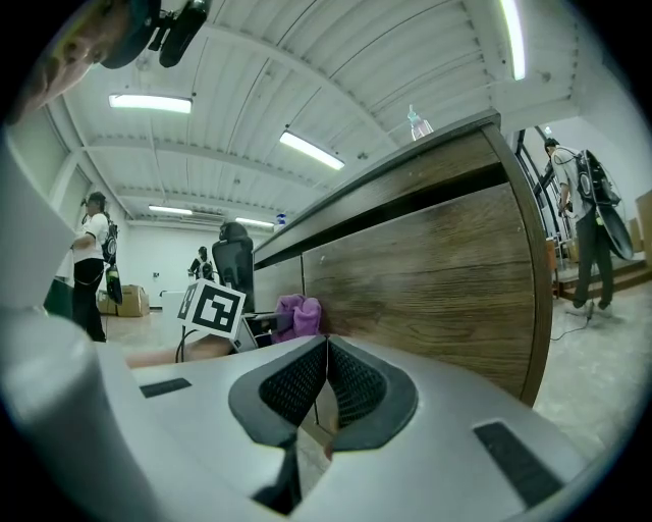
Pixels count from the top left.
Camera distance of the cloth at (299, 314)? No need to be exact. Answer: 28 centimeters
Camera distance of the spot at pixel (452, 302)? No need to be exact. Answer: 13 centimeters
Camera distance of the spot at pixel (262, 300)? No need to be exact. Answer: 54 centimeters
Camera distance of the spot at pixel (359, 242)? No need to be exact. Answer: 23 centimeters
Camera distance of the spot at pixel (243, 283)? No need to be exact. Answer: 122 centimeters
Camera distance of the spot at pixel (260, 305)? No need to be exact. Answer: 56 centimeters
